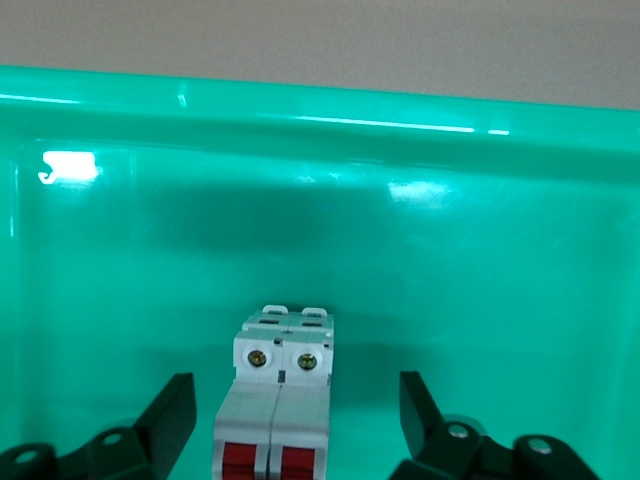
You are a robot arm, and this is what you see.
camera-to-breaker at pixel 281,401 distance: 0.13 m
estimated depth of pixel 56,71: 0.14 m
estimated 3D distance, the breaker at pixel 281,401 to pixel 348,448: 0.08 m
pixel 195,141 depth (from camera): 0.16 m
pixel 371,122 / pixel 425,318 distance: 0.09 m
pixel 371,122 or pixel 425,318 in front: pixel 371,122
viewer distance to pixel 348,448: 0.18 m
measured depth of pixel 310,19: 0.16 m
